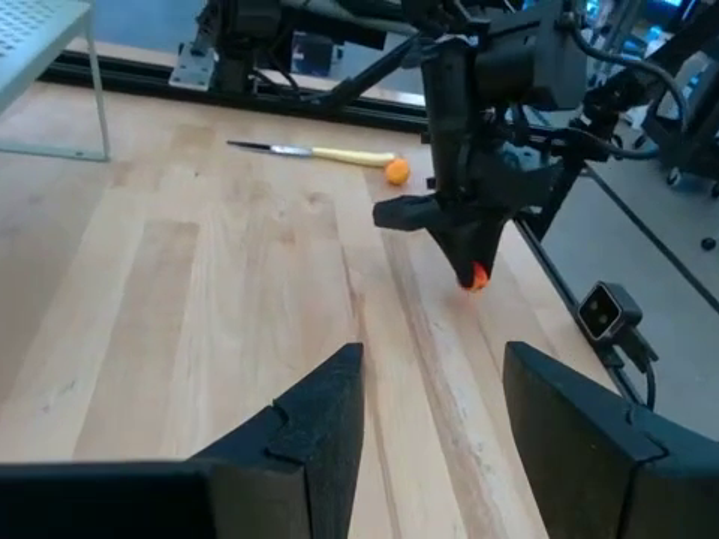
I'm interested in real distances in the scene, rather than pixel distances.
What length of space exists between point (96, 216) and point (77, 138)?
0.504ft

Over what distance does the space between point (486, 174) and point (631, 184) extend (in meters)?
3.243

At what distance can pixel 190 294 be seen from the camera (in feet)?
1.359

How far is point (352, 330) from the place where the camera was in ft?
1.367

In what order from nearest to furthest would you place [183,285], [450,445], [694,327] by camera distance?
1. [450,445]
2. [183,285]
3. [694,327]

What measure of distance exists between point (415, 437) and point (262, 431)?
0.301 meters

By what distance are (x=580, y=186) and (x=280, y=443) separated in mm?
3222

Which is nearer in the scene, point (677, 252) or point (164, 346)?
point (164, 346)

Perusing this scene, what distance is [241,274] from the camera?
444mm

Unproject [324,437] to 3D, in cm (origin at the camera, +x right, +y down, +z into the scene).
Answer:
(-0.5, 2.3, 6.7)

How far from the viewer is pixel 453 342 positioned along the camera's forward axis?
429 mm

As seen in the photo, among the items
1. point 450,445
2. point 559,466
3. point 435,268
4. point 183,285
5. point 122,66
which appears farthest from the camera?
point 122,66

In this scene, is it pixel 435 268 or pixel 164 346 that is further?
pixel 435 268

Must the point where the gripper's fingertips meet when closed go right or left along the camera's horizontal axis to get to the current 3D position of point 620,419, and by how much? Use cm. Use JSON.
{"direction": "right", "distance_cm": 2.1}

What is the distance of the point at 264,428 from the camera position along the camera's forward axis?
0.067 m

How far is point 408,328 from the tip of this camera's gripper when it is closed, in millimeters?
324

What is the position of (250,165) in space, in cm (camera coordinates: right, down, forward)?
(-13.0, -12.5, 59.3)

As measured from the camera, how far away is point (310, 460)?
0.061 m

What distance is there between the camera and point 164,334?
1.238ft

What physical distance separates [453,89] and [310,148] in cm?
31.5

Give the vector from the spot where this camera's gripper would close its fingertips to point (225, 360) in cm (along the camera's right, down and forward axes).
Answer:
(-11.7, 4.8, 26.0)

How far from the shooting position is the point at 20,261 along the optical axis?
16.02 inches

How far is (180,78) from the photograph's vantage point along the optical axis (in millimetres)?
699

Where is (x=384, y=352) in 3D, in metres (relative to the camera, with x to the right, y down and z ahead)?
(0.021, 0.070, 0.405)

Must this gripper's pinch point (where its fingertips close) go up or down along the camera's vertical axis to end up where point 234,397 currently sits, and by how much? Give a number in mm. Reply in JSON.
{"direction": "down", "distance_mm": 70}

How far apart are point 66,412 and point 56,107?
0.450 m

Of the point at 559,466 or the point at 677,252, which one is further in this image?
the point at 677,252
